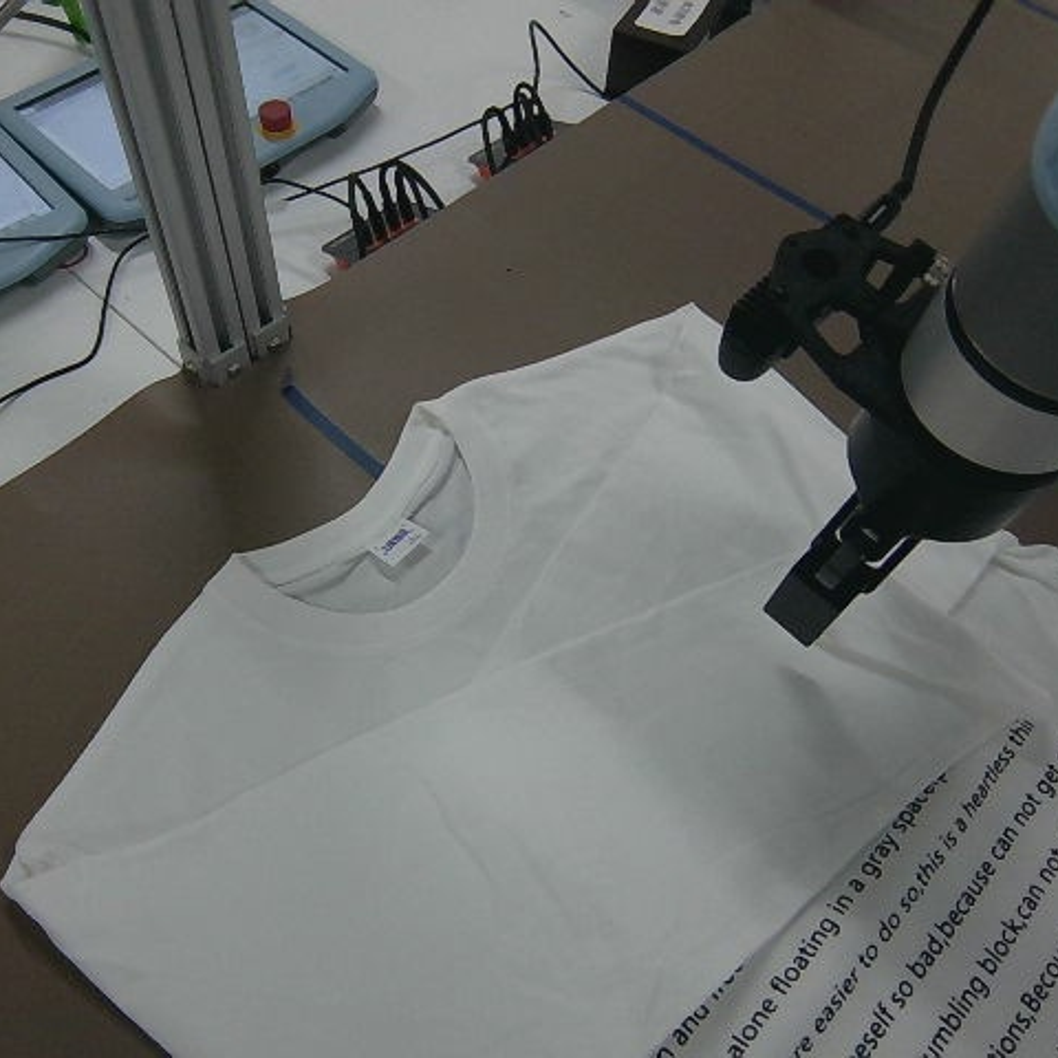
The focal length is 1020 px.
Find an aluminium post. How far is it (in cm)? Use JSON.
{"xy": [192, 177], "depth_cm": 54.2}
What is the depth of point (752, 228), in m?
0.756
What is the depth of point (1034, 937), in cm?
47.6
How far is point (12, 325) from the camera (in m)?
0.820
